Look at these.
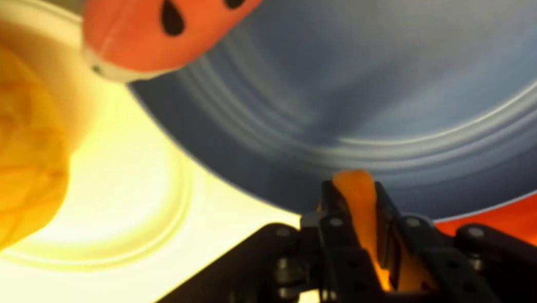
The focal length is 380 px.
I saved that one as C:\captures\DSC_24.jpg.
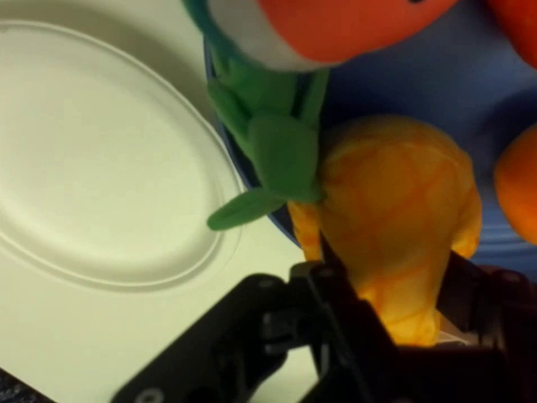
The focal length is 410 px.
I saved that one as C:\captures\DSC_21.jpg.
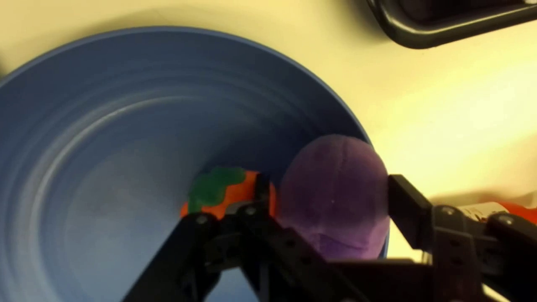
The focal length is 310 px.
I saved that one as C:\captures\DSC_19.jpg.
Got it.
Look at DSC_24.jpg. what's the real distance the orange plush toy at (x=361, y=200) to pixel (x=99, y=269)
around 20.7 centimetres

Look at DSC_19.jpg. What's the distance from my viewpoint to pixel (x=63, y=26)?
around 16.3 centimetres

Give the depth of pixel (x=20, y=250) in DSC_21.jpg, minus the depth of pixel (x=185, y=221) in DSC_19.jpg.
16.5 centimetres

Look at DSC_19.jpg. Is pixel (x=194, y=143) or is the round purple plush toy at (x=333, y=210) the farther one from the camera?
pixel (x=194, y=143)

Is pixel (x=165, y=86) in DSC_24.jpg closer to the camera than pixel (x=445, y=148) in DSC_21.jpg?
nope

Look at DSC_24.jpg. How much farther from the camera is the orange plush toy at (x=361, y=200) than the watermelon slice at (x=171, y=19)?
around 3.2 centimetres

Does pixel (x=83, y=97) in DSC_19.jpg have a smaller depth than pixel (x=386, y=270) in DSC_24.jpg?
nope

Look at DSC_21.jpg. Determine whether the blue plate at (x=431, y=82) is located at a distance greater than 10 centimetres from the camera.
yep

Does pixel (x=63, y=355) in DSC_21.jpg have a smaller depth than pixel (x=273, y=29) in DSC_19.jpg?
nope

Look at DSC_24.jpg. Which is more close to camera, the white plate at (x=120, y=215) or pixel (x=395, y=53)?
pixel (x=395, y=53)

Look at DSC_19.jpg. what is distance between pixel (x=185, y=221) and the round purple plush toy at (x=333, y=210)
around 7.6 centimetres

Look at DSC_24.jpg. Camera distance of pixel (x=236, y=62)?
around 18.0 centimetres

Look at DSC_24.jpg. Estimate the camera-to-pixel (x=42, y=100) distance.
around 16.8 centimetres

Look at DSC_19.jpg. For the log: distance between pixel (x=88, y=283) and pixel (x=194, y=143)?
around 11.4 centimetres

